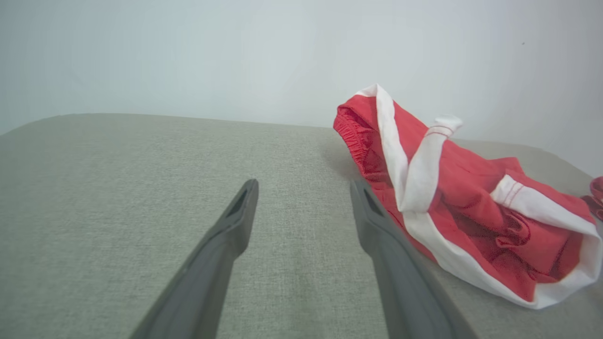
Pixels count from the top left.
* **point (278, 283) distance from lens:** 6.3 in.
* **nearest pick (point (138, 45), the garment @ (462, 207)):** The garment @ (462, 207).
* **farthest of point (61, 25) and point (503, 215):** Point (61, 25).
* **point (518, 119) vs point (330, 321) closest:** Point (330, 321).
* **range to point (326, 276):** 6.7 in.
